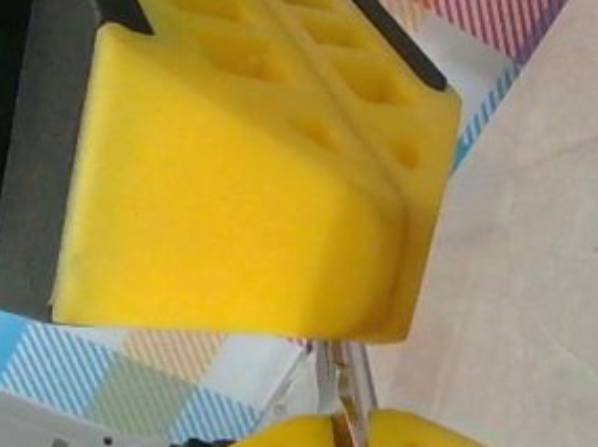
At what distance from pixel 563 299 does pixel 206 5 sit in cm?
41.1

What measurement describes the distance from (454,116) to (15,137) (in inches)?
2.36

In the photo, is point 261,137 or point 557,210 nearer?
point 261,137

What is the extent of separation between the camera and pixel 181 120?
0.084m

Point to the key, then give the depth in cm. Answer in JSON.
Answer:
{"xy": [347, 380], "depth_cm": 9.3}

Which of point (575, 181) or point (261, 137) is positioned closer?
point (261, 137)

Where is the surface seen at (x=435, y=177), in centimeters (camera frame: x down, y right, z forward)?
(-0.5, 1.5, 9.0)

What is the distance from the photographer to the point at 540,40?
64.5 cm

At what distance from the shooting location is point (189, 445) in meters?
0.509

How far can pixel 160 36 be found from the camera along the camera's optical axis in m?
0.089

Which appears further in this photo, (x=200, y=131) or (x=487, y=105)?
(x=487, y=105)

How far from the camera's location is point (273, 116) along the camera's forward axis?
8.5 cm

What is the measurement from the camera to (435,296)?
62.6cm

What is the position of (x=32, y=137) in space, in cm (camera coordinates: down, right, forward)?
(-1.1, -3.4, 10.8)

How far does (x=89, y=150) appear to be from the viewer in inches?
3.47

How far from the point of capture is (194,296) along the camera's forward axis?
88 mm

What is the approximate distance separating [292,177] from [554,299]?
16.85 inches

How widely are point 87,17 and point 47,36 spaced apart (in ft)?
0.057
